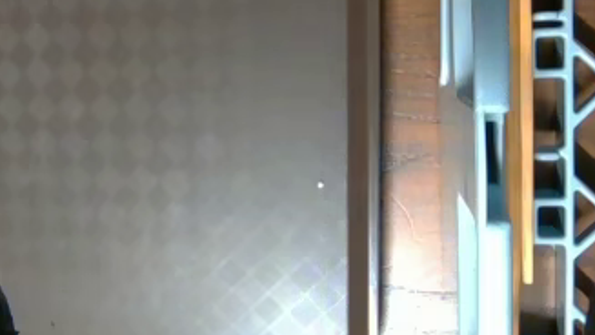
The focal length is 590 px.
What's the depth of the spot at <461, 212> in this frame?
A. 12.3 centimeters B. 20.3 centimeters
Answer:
B. 20.3 centimeters
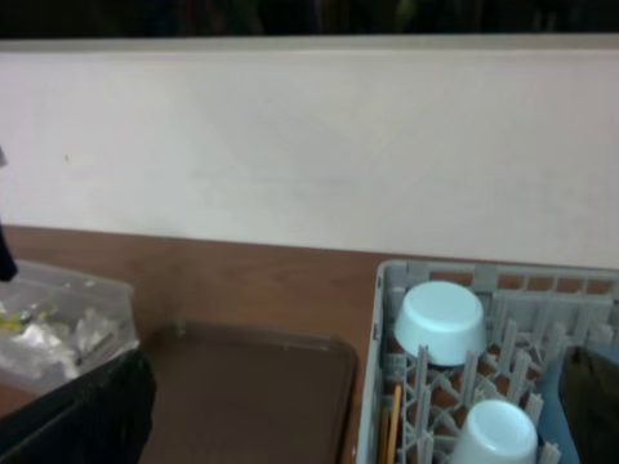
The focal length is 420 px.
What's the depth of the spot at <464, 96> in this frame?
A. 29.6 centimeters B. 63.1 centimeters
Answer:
B. 63.1 centimeters
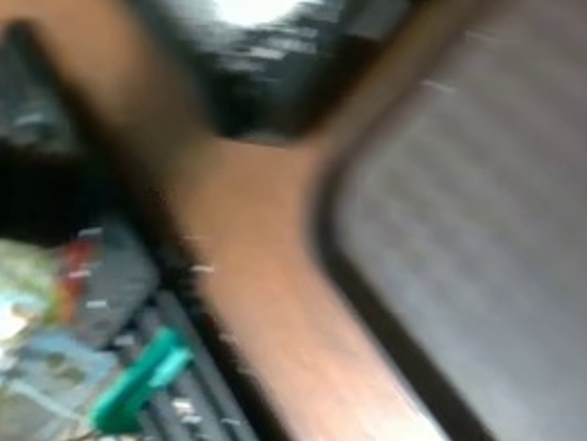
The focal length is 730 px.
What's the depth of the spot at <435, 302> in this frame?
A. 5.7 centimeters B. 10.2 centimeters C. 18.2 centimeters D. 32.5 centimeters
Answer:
D. 32.5 centimeters
